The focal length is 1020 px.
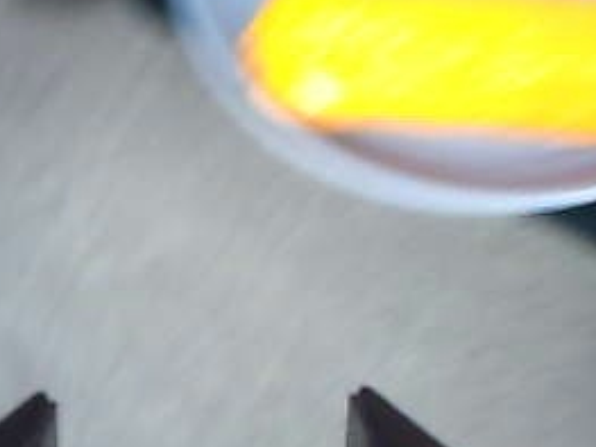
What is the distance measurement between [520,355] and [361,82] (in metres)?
0.094

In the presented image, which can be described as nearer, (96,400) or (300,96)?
(300,96)

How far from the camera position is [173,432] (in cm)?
32.2

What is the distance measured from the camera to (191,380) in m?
0.324

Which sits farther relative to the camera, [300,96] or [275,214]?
[275,214]

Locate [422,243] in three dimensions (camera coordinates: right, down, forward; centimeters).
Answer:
(3.8, 0.6, 32.2)

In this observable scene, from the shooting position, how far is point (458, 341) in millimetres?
314

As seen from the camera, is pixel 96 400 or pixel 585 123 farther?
pixel 96 400

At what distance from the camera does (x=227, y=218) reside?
0.333 metres

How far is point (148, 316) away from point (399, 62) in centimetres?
11.7

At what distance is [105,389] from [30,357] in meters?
0.029

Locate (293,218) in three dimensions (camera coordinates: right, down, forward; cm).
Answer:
(-0.1, -0.1, 33.0)

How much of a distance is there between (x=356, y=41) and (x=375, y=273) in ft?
0.248

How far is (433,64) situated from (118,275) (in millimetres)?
125

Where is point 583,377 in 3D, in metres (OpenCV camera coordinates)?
(0.081, 0.044, 0.307)

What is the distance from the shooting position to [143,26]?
352 mm

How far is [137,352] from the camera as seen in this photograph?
329 mm

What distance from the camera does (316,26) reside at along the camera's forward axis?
288 millimetres

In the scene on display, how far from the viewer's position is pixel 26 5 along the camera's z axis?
0.361 metres

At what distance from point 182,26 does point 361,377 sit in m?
0.133

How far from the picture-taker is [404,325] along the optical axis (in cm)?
31.8
